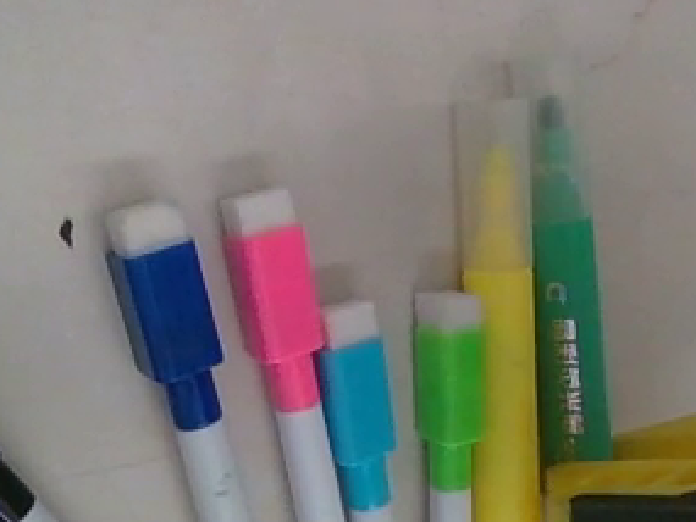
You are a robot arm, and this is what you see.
If this photo were printed as a transparency, would the green highlighter located at (x=570, y=318) appear on the left or right when viewed face-up?
A) right B) left
Answer: A) right
Is it false that the yellow highlighter located at (x=487, y=132) sits left of the photo's centre?
A) yes B) no
Answer: A) yes
Tap the blue cap located at (x=352, y=364) on its right side, camera view. Does the blue cap located at (x=352, y=364) end up farther or closer, relative to the yellow highlighter located at (x=487, y=132)?
A) closer B) farther
Answer: B) farther
Taking the top-left corner as the origin, which would have the maximum y pixel coordinate, the yellow highlighter located at (x=487, y=132) or the green cap located at (x=450, y=318)?
A) the yellow highlighter B) the green cap
Answer: B) the green cap
